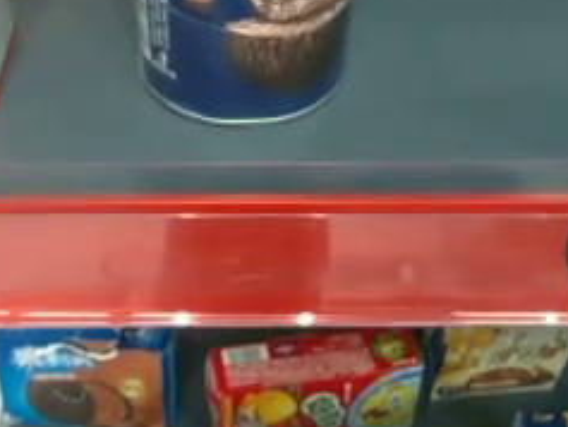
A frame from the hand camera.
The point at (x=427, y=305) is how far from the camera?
9.1 inches
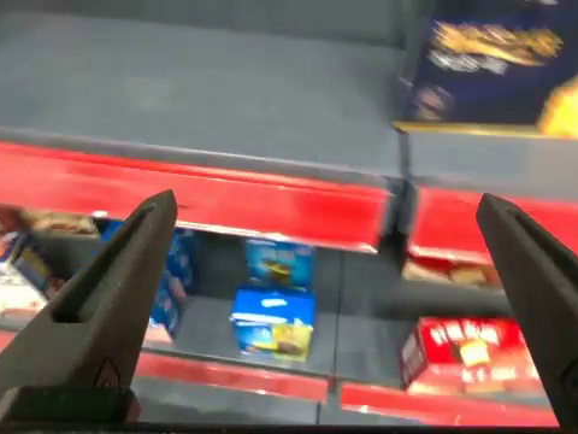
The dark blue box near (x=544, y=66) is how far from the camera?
7.7 inches
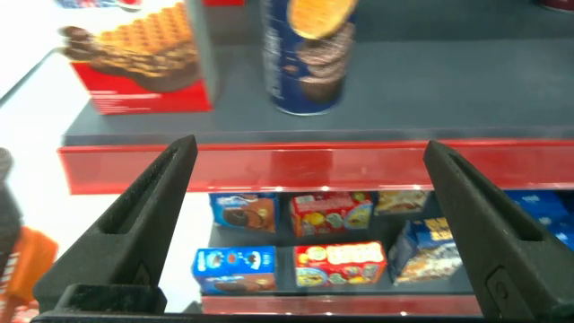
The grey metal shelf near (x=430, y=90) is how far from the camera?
9.7 inches
